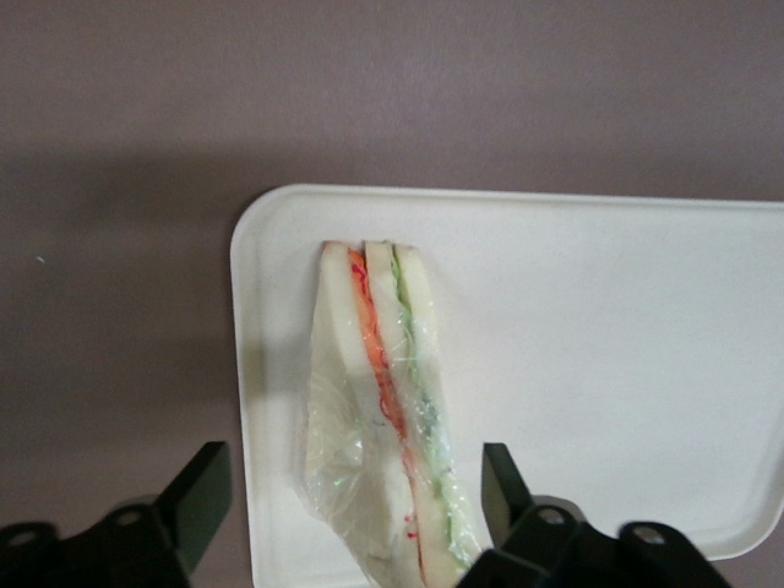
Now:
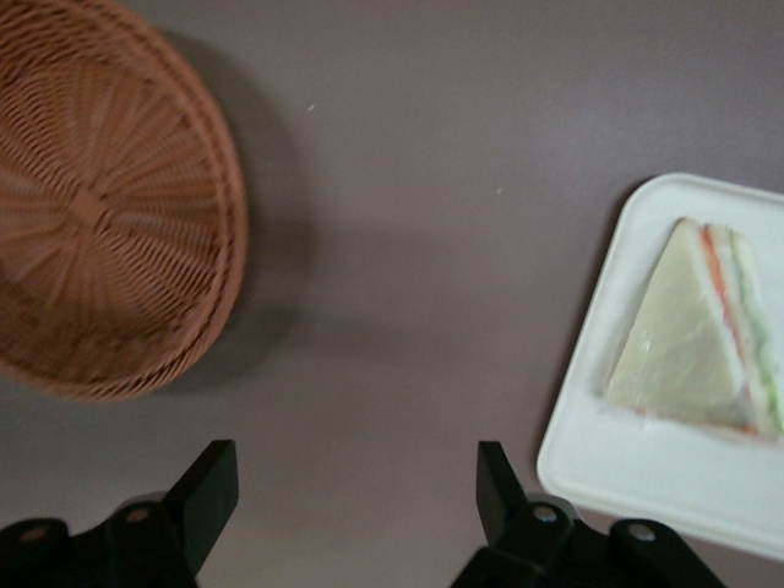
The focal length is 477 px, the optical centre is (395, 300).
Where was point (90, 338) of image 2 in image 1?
out of view
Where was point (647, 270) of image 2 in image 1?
[305, 320]
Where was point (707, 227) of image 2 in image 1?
[363, 246]
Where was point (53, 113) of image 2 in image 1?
out of view
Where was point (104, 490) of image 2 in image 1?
out of view
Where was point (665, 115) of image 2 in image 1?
[251, 97]
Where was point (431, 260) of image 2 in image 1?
out of view
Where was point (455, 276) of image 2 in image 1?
[31, 394]
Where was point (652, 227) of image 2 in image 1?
[291, 261]
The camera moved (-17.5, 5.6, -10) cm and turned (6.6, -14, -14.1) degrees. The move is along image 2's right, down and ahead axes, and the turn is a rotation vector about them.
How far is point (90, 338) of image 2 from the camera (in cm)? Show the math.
Match in image 1: out of view, so can't triangulate
Depth by eye ≈ 39.9 cm
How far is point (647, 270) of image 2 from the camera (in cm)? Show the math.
Match in image 1: (305, 320)
Lens distortion: small
With the camera's turn undone = (305, 320) rotated by (-6.6, 14, 14.1) degrees = (412, 366)
Shift in x = 412 - 647 = -235 px
Pixels from centre = 412 - 395 = 17 px
Depth = (focal length * move right - pixels from centre * move ahead) / shift = (477 * (-17.5) - 17 * (-10)) / (-235) = (-8347.5 - (-170)) / (-235) = -8177.5 / (-235) = 34.8 cm
